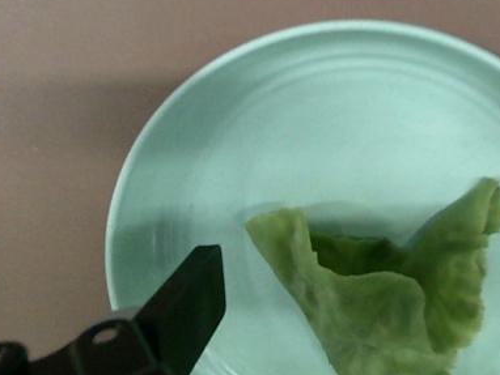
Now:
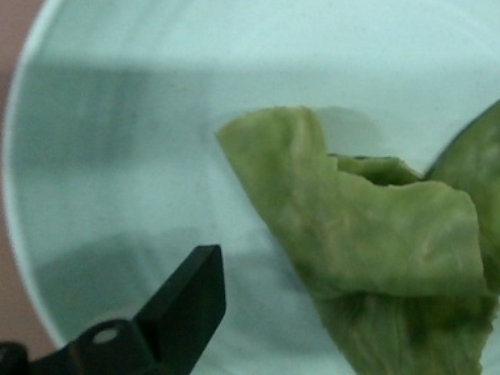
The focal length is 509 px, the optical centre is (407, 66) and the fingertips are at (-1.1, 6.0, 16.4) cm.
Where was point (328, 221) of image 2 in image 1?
[321, 291]
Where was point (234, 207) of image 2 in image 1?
[263, 272]
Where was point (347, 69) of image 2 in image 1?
[347, 173]
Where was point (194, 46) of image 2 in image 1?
[235, 156]
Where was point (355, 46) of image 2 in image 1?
[352, 156]
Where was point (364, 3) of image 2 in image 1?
[358, 125]
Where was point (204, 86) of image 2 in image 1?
[242, 184]
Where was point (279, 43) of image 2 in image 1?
[296, 154]
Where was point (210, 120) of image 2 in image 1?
[246, 209]
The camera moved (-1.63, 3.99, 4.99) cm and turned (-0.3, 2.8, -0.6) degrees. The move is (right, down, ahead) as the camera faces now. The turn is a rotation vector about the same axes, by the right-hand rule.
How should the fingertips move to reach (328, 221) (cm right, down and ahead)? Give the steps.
In image 1: (321, 291)
Lens distortion: small
With the camera's turn undone = (321, 291) rotated by (0.3, -2.8, 0.6) degrees = (293, 289)
Parallax in y = 289 - 221 = 68 px
Pixels from centre = 289 - 66 = 223 px
Depth = (focal length · move down - pixels from centre · move ahead) / parallax = (509 · 3.99 - 223 · 4.99) / 68 = (2030.91 - 1112.77) / 68 = 918.14 / 68 = 13.5 cm
Right of the camera = (x - centre x) · depth / focal length = (328 - 407) · 13.5 / 509 = -2.1 cm
Down from the camera = (y - centre y) · depth / focal length = (221 - 66) · 13.5 / 509 = 4.1 cm
From the fingertips = (right, down, depth) - fingertips = (-2.1, 4.1, 13.5) - (-1.1, 6.0, 16.4) = (-1.0, -1.9, -2.9) cm
Would closing now pinch that exact spot? no
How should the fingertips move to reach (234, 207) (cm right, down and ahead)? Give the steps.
In image 1: (263, 272)
Lens distortion: small
With the camera's turn undone = (263, 272) rotated by (0.3, -2.8, 0.6) degrees = (234, 270)
Parallax in y = 270 - 207 = 63 px
Pixels from centre = 270 - 66 = 204 px
Depth = (focal length · move down - pixels from centre · move ahead) / parallax = (509 · 3.99 - 204 · 4.99) / 63 = (2030.91 - 1017.96) / 63 = 1012.95 / 63 = 16.1 cm
Right of the camera = (x - centre x) · depth / focal length = (234 - 407) · 16.1 / 509 = -5.5 cm
Down from the camera = (y - centre y) · depth / focal length = (207 - 66) · 16.1 / 509 = 4.5 cm
From the fingertips = (right, down, depth) - fingertips = (-5.5, 4.5, 16.1) - (-1.1, 6.0, 16.4) = (-4.4, -1.5, -0.3) cm
Would closing now pinch that exact spot? maybe
